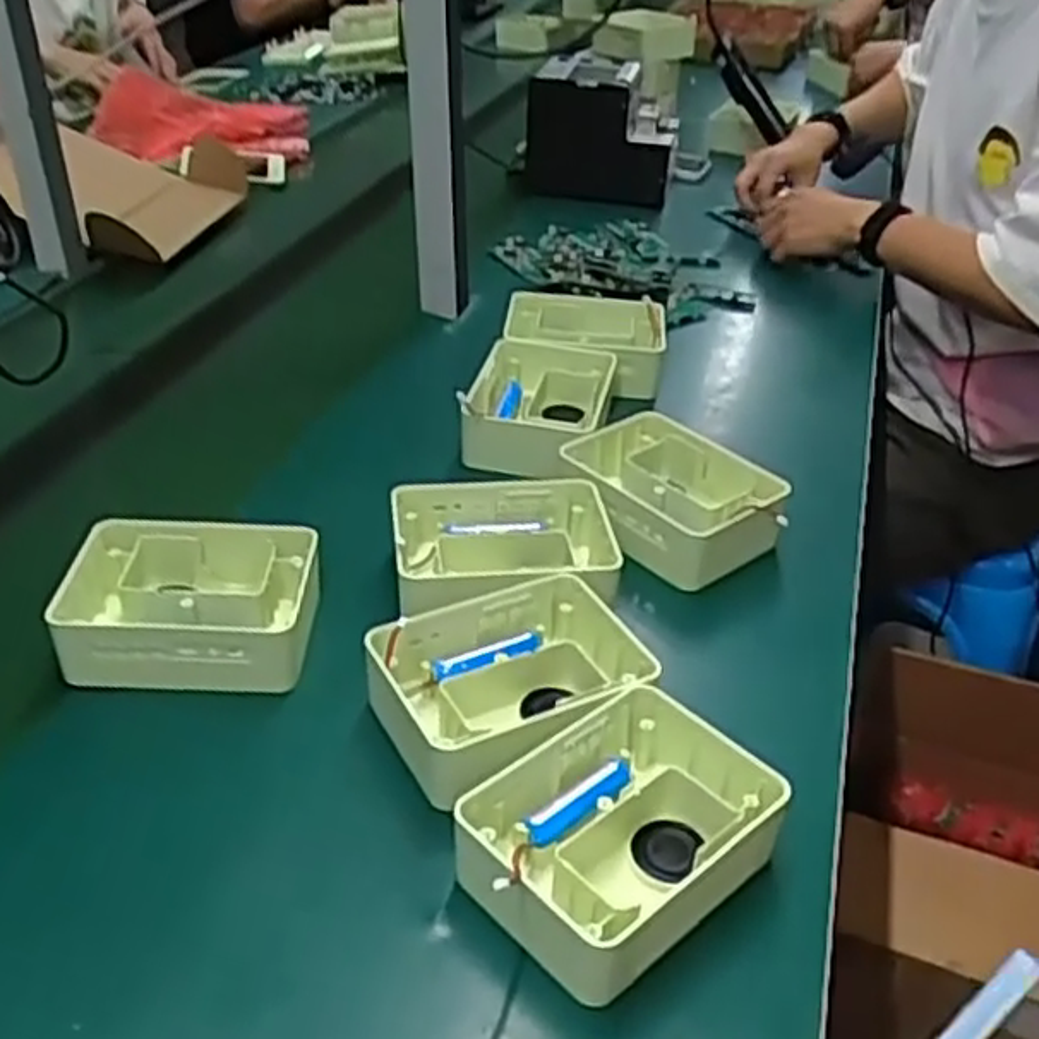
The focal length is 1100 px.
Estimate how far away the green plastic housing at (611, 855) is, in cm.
54.2
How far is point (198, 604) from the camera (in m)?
0.65
